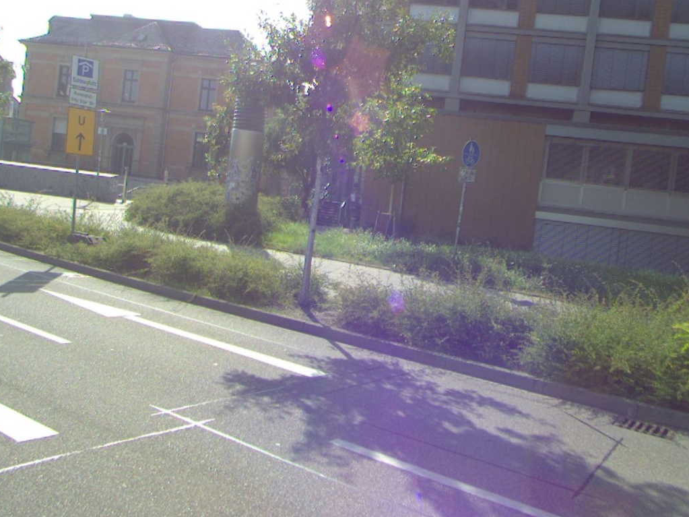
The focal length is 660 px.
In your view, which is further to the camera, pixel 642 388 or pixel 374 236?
pixel 374 236

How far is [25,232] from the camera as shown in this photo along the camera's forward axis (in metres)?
13.1

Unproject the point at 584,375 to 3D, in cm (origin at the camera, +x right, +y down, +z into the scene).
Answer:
(263, 122, 731)

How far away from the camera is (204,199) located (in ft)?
63.0

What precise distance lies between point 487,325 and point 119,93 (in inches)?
1945

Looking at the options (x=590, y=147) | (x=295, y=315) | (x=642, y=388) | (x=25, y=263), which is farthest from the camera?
(x=590, y=147)

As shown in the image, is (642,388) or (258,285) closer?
(642,388)

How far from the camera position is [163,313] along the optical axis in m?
8.48

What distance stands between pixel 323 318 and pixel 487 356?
255cm

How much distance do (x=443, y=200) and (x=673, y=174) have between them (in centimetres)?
785

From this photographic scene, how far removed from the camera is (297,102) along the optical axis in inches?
379

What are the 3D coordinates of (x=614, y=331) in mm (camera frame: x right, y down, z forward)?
(2957, 768, 7294)

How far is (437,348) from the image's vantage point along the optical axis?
792 centimetres

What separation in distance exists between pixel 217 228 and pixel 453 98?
69.6 feet

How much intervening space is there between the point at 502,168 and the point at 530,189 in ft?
3.97

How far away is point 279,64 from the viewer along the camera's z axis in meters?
8.74

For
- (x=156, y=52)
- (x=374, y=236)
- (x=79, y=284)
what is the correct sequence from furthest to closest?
1. (x=156, y=52)
2. (x=374, y=236)
3. (x=79, y=284)

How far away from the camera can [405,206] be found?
24605mm

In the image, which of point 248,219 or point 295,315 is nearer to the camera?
point 295,315

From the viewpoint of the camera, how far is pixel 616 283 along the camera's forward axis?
49.9ft

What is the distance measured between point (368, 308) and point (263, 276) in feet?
6.80

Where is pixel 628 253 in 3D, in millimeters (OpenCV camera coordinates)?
(9846, -164, 22953)

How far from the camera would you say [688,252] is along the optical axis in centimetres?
2248
